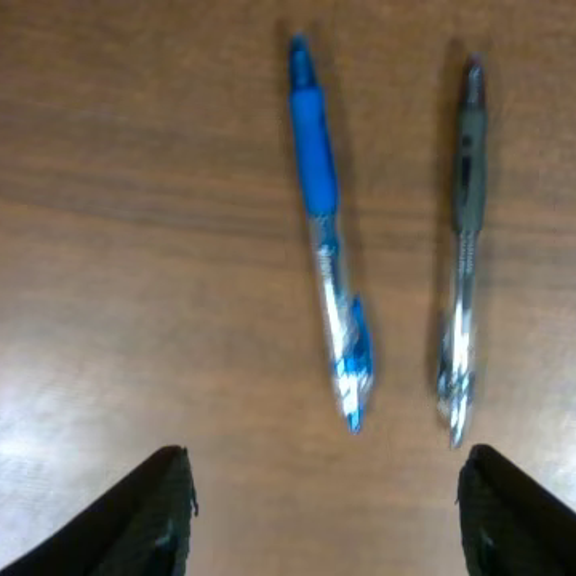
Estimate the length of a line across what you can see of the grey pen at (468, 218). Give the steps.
Actual size ≈ 14.5 cm
Edge pixels: (451, 447), (481, 61)
Size in the image = sqrt((481 - 451)^2 + (447 - 61)^2) = 387 px
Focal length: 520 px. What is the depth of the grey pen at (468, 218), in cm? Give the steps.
Depth = focal length * actual size / size in the image = 520 * 14.5 / 387 = 19.5 cm
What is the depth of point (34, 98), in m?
0.176
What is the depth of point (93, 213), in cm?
18.8
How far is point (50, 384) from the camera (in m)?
0.208
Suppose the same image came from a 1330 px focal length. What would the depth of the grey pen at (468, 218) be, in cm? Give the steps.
Depth = focal length * actual size / size in the image = 1330 * 14.5 / 387 = 49.8 cm
